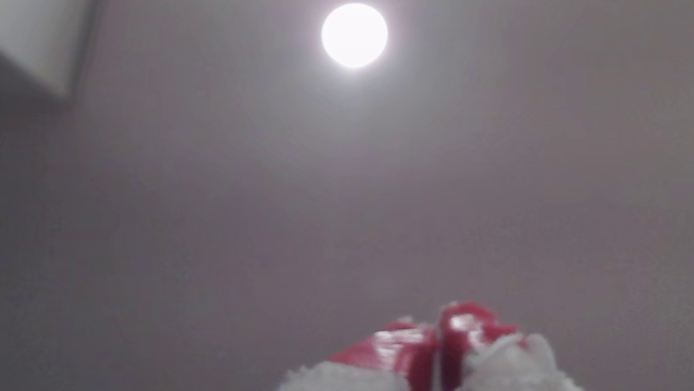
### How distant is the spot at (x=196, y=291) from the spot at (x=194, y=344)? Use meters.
about 0.040 meters

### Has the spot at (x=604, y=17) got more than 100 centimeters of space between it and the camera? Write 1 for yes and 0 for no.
0

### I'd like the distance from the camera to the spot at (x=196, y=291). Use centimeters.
about 58.3 centimeters

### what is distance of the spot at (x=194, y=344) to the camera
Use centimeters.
about 57.9 centimeters

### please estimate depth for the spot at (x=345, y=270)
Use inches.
about 22.9 inches

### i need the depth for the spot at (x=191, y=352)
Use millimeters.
about 578 millimeters

